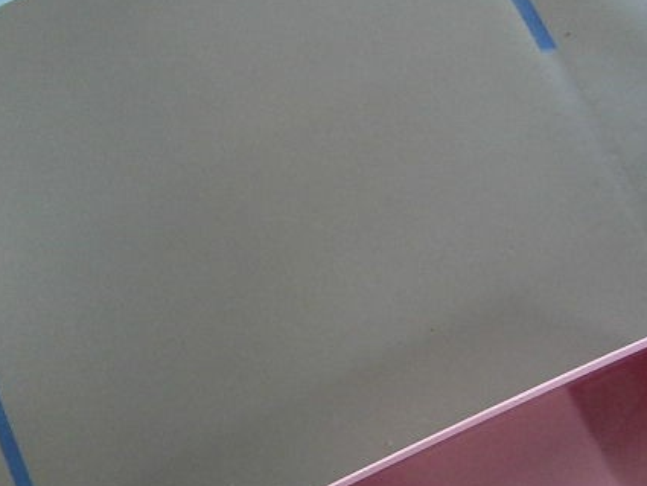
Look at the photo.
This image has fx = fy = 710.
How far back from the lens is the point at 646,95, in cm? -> roughly 43.0 cm
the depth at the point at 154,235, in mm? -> roughly 454 mm
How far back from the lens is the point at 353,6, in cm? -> roughly 47.0 cm
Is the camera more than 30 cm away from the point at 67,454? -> yep
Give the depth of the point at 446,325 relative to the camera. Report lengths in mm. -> roughly 416 mm
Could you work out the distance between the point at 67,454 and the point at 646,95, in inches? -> roughly 16.3 in
